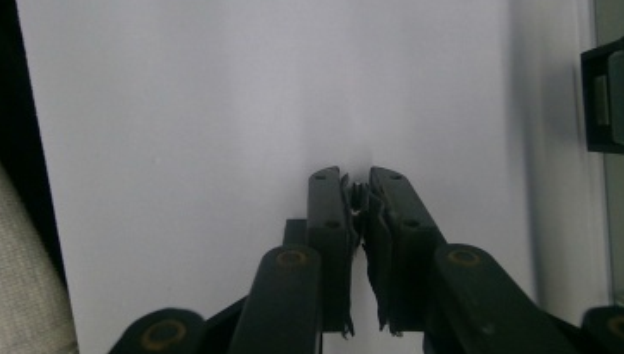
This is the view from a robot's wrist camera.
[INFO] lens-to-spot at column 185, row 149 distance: 11.2 cm
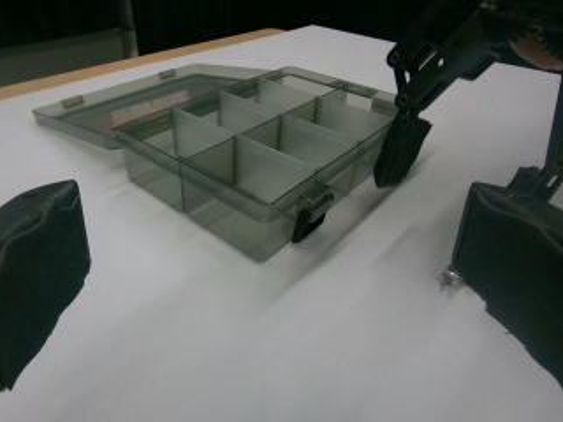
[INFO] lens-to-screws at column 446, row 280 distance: 21.5 cm
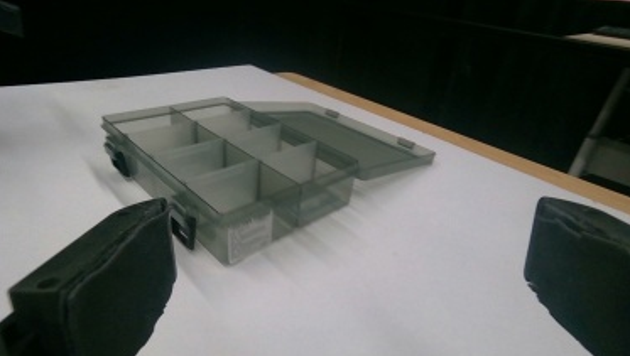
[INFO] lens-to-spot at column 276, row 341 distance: 19.1 cm
